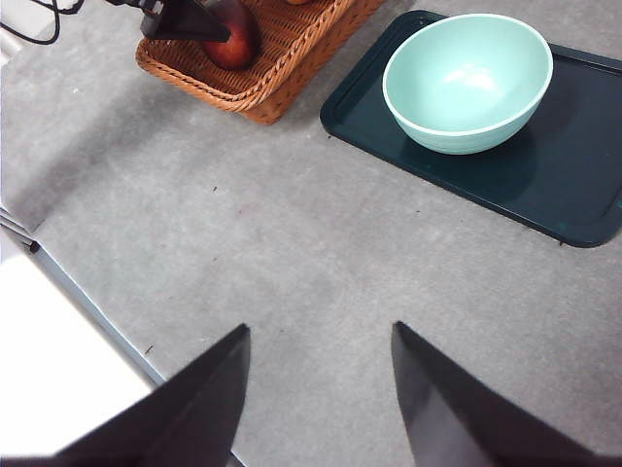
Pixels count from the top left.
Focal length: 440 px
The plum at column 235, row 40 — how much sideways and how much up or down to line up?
left: 8.4 centimetres and up: 9.2 centimetres

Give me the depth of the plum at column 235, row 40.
~44.6 centimetres

